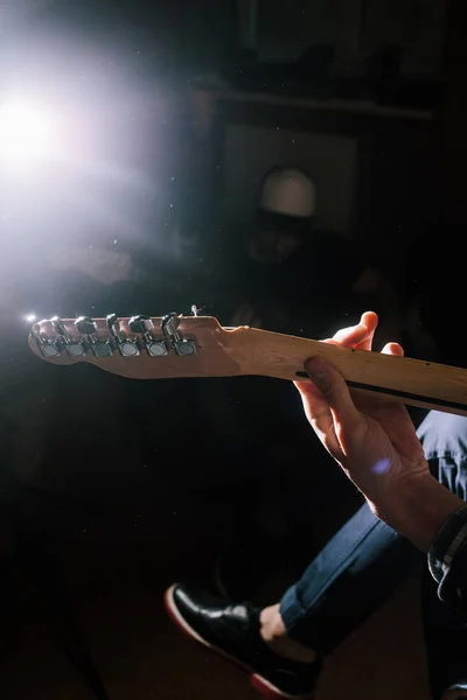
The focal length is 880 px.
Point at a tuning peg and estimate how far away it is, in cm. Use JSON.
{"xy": [120, 337], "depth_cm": 80.8}
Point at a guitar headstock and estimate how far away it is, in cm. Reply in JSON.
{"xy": [139, 345], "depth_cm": 81.6}
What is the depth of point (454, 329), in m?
1.18
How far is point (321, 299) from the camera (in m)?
1.18
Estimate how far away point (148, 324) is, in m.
0.80
